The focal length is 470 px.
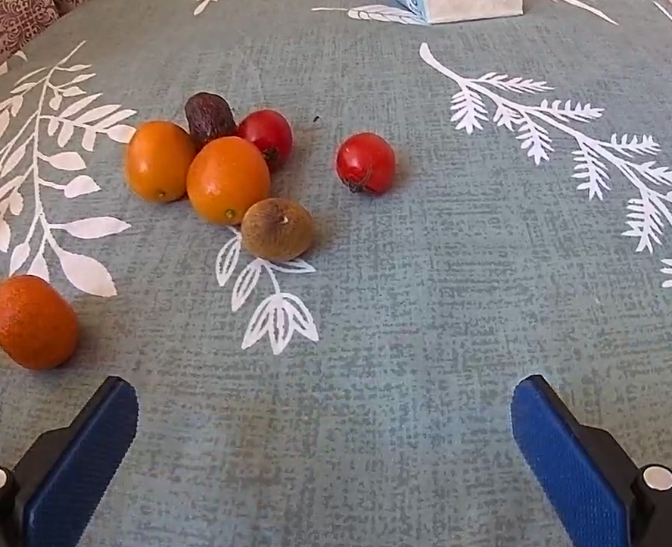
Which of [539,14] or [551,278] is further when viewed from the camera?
[539,14]

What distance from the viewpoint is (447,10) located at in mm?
308

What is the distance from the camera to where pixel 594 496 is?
68 millimetres

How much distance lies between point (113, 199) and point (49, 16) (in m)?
0.514

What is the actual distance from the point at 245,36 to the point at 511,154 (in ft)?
0.771

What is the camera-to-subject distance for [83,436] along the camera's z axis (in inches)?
3.18

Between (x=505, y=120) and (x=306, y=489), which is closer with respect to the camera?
(x=306, y=489)

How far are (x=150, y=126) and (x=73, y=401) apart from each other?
13.2cm

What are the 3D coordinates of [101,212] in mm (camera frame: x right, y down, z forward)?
(-121, -31, 219)

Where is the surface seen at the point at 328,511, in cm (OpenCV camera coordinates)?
(-0.2, 6.7, 11.9)

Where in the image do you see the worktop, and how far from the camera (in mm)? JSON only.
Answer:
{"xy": [401, 361], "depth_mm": 149}

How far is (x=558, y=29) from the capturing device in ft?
0.976

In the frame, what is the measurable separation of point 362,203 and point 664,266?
0.135 metres

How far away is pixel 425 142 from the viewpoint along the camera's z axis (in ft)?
0.730

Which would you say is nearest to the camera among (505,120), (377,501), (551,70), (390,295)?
(377,501)

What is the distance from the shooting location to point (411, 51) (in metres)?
0.285

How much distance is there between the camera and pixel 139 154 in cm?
20.0

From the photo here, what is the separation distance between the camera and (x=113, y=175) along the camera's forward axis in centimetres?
23.8
